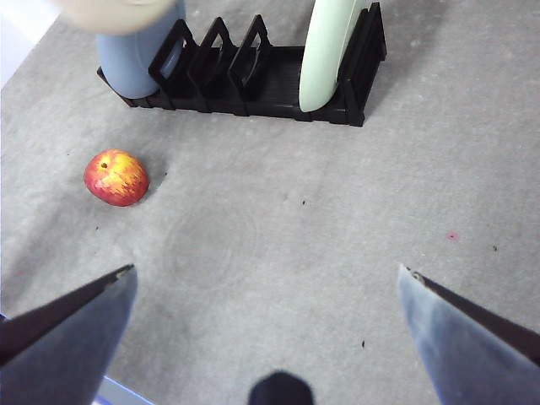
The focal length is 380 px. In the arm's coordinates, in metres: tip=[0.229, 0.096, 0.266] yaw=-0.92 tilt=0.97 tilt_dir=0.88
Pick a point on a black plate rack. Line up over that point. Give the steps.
Black plate rack: pixel (246, 79)
Spot straight below the gripper: (366, 377)
Gap right in the image ≈ -0.111 m
Gap up in the image ≈ 0.371 m
Image right, in the arm's axes = (cos(yaw), sin(yaw)) = (cos(-0.92), sin(-0.92)) = (0.606, -0.796)
Image up, in the arm's axes = (-sin(yaw), cos(yaw)) = (0.796, 0.606)
Move = gap right * image right + gap up * image up = -0.111 * (0.606, -0.796) + 0.371 * (0.796, 0.606) = (0.228, 0.313) m
New position = tip + move = (0.229, 0.096) + (0.228, 0.313) = (0.457, 0.409) m
Distance to move = sqrt(0.228^2 + 0.313^2) = 0.387 m
Already lined up (within 0.02 m)? 0.387 >= 0.02, so no
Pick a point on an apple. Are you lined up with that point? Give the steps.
Apple: pixel (115, 176)
Spot straight below the gripper: (366, 377)
Gap right in the image ≈ -0.276 m
Gap up in the image ≈ 0.233 m
Image right, in the arm's axes = (cos(yaw), sin(yaw)) = (cos(-0.92), sin(-0.92)) = (0.606, -0.796)
Image up, in the arm's axes = (-sin(yaw), cos(yaw)) = (0.796, 0.606)
Move = gap right * image right + gap up * image up = -0.276 * (0.606, -0.796) + 0.233 * (0.796, 0.606) = (0.018, 0.361) m
New position = tip + move = (0.229, 0.096) + (0.018, 0.361) = (0.247, 0.457) m
Distance to move = sqrt(0.018^2 + 0.361^2) = 0.361 m
Lined up (within 0.02 m)? 0.361 >= 0.02, so no
